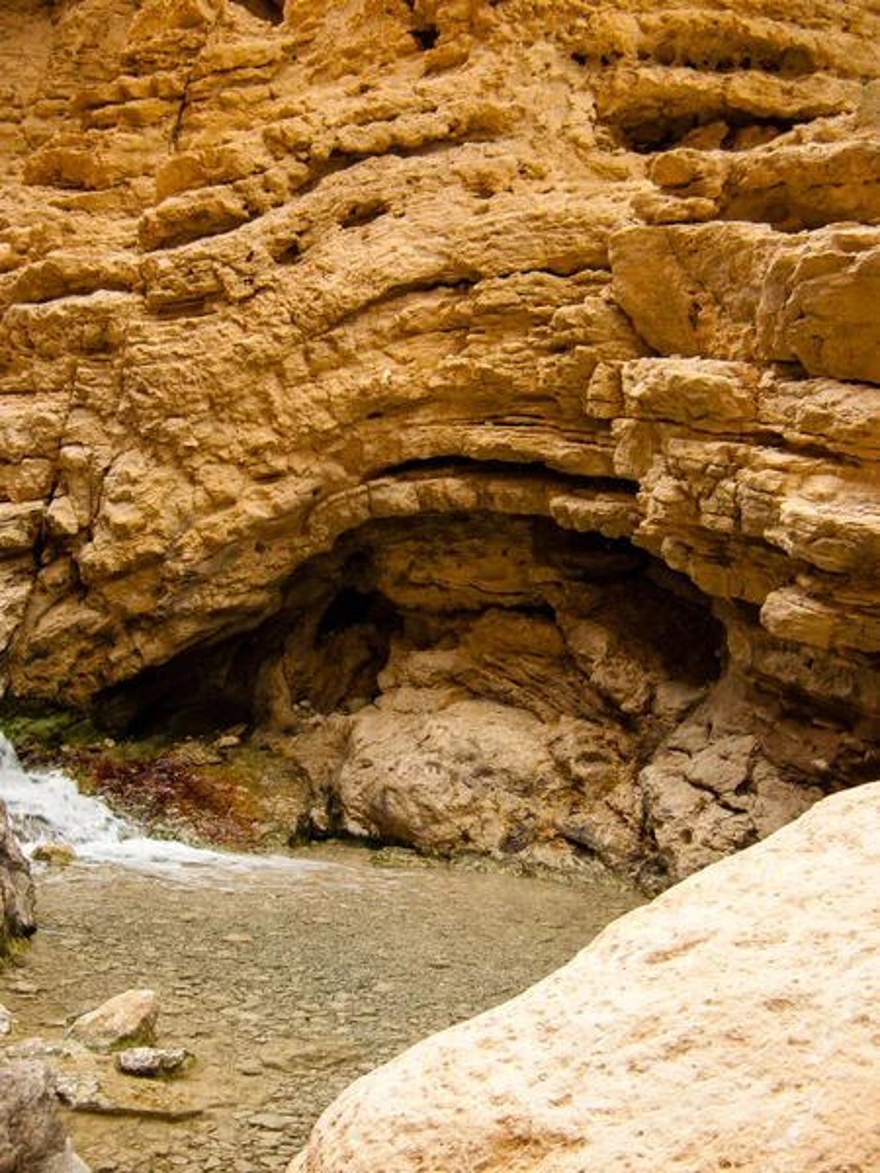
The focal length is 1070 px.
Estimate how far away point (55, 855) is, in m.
9.477
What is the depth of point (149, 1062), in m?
4.973
